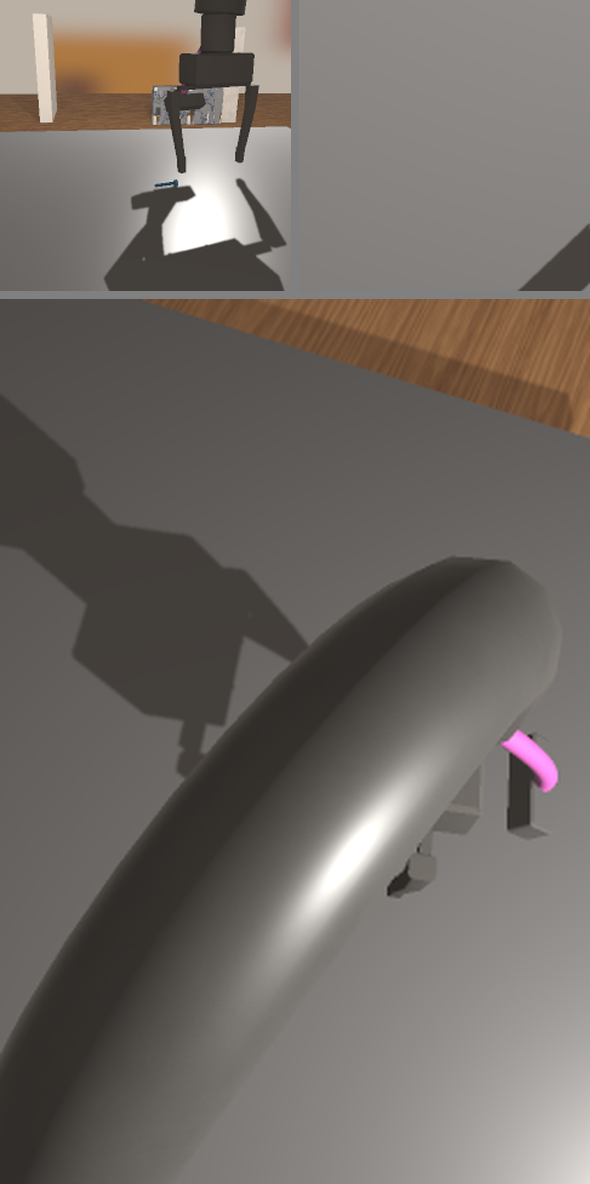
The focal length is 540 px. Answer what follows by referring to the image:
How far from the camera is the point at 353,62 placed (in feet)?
0.344

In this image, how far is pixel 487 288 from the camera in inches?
5.57

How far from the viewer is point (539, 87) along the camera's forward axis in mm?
112

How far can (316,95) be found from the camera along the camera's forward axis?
0.108 meters
